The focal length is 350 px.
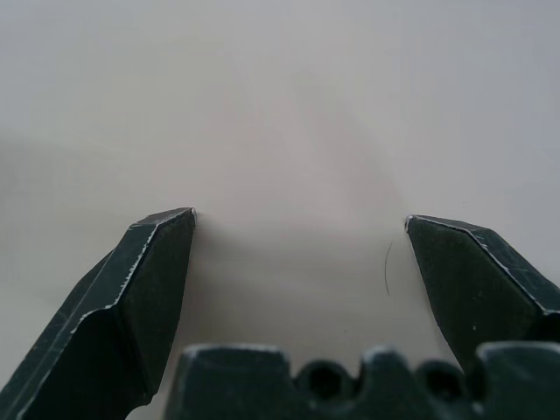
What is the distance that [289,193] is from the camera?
109mm

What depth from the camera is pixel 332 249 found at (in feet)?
0.333

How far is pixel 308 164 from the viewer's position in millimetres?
114

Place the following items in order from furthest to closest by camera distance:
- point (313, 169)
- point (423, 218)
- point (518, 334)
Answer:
point (313, 169) → point (423, 218) → point (518, 334)

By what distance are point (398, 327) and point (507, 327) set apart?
3.3 centimetres

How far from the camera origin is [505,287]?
0.207 feet

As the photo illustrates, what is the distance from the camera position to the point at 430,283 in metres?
0.086

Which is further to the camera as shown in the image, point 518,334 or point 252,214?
point 252,214

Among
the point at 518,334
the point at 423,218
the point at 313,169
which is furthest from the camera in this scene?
the point at 313,169

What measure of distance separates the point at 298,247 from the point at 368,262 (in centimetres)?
2.1

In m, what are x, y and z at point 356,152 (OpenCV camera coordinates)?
(0.027, -0.019, 0.116)

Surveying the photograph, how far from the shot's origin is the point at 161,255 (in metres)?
0.073

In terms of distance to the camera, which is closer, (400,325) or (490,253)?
(490,253)

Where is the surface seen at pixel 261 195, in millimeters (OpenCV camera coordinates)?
(-4, -4, 109)

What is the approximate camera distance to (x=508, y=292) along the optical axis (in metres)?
0.062

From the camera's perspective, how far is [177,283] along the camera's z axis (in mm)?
82

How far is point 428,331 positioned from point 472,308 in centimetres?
2.4

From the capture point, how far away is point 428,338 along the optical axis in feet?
0.301

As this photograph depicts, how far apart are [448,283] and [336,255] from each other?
3.1 centimetres

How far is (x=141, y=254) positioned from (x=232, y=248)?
37mm

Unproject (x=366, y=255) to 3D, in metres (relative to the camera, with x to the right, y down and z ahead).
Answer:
(0.027, 0.014, 0.101)

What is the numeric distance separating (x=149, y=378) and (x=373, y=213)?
2.94 inches

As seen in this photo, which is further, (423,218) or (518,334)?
(423,218)
